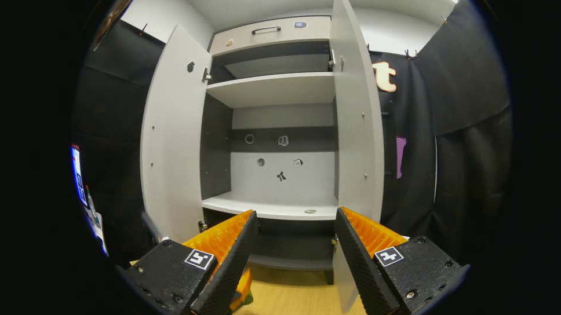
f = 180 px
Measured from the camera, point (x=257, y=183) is 0.868 m away.
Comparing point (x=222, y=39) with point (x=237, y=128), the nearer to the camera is point (x=222, y=39).
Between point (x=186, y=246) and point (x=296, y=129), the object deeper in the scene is point (x=296, y=129).
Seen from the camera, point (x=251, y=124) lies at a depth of 0.868 m.
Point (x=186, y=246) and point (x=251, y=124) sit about 0.834 m from each other.
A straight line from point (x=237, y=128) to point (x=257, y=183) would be 0.333 m long.
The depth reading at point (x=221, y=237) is 0.104 m.
